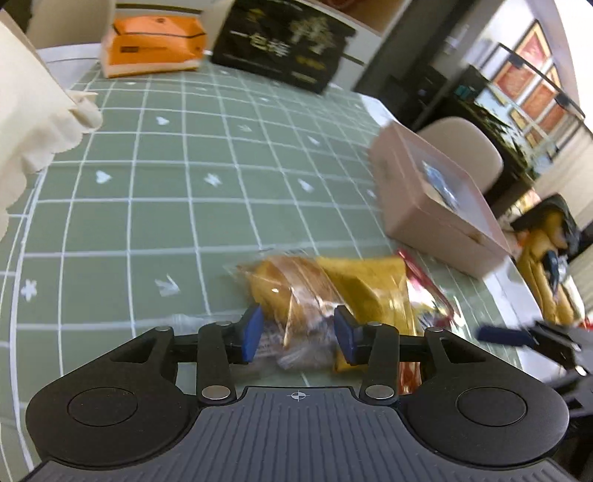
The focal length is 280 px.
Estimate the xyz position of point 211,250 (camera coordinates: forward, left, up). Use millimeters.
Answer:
(196, 62, -4)

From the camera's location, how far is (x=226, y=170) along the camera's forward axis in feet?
0.821

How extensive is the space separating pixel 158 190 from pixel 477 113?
236.6 cm

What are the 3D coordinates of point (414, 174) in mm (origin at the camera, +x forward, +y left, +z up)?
(284, -132, 79)

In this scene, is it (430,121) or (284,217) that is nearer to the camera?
(284,217)

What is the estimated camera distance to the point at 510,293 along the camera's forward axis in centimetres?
37.8

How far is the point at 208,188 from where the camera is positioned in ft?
0.748

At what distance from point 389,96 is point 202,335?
2420 millimetres

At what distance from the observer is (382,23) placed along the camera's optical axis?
1.039 meters

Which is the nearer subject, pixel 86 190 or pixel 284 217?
pixel 86 190

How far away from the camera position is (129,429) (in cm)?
4.2

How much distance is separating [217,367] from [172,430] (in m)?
0.026

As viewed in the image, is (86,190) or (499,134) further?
(499,134)

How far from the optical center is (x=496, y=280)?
0.387 m

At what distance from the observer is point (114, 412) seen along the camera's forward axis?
46 millimetres

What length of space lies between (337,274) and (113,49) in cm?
38.6

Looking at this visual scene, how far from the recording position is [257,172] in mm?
267

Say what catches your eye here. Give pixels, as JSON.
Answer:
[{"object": "clear-wrapped bread packet", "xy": [297, 289]}]
